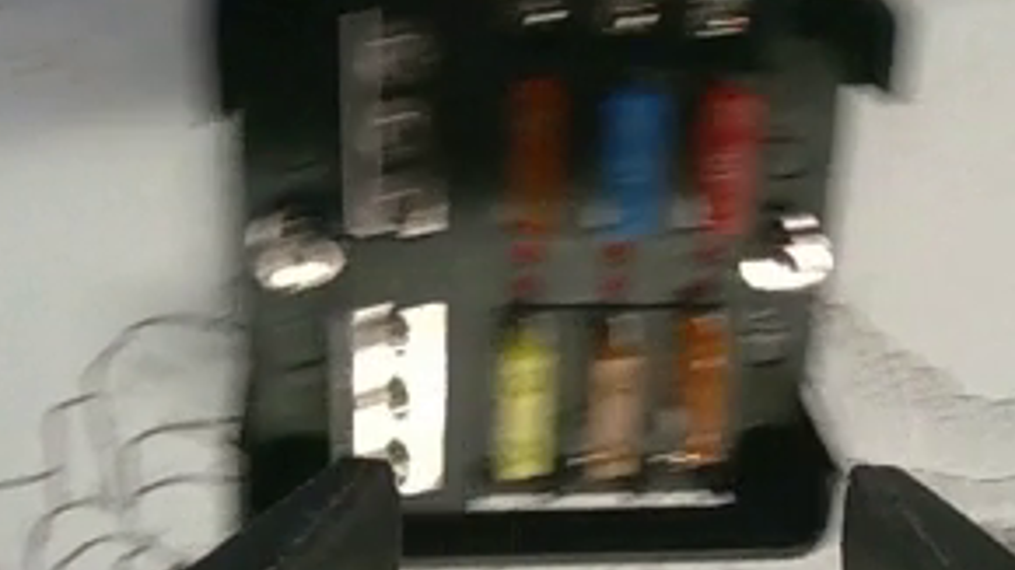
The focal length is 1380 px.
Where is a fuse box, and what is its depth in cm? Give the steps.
Position in the image: (533, 229)
Edge pixels: (236, 238), (830, 265)
Apparent span = √((830 − 236)² + (265 − 238)²) = 595 px
Actual span ≈ 8.2 cm
Depth = focal length × actual span ÷ apparent span = 1380 × 8.2 ÷ 595 = 19.0 cm
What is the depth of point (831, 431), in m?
0.237
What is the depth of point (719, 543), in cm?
21.1
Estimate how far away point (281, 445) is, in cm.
19.6
